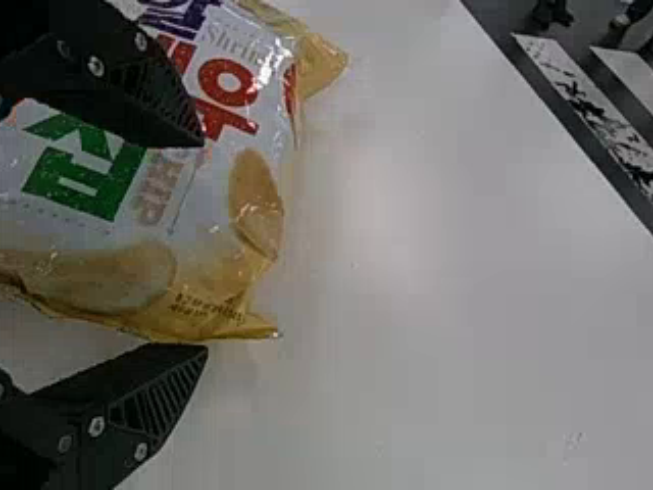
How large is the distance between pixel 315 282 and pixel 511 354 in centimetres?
12.9

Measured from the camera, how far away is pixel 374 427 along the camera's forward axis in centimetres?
21.8

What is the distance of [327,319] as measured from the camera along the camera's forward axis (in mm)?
244

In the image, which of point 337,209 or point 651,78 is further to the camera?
point 651,78

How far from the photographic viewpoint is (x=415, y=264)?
28.4 cm

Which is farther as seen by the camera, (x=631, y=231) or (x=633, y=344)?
(x=631, y=231)

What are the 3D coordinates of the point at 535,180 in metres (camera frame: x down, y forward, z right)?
(-0.057, 0.379, 0.185)

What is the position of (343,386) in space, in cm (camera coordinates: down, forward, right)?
(7.2, 22.6, 0.9)

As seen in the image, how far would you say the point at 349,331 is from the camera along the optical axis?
0.243 metres

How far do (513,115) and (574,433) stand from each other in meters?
0.307

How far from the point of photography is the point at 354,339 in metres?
0.242

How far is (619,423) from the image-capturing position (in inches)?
10.14

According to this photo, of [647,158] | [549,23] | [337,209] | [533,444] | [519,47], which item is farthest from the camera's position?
[549,23]

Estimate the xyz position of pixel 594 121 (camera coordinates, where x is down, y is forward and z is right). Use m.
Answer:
(-0.635, 2.169, 1.379)

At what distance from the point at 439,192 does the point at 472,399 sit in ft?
0.507

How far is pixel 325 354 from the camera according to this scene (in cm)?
23.3

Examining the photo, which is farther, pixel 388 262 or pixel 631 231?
pixel 631 231

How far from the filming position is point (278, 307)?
24.0 cm

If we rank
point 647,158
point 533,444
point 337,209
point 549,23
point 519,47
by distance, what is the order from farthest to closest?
point 549,23 → point 519,47 → point 647,158 → point 337,209 → point 533,444

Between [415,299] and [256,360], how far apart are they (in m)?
0.104

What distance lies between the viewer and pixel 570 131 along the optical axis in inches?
79.98

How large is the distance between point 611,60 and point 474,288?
329.0 cm

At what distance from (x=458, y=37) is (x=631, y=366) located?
0.384m
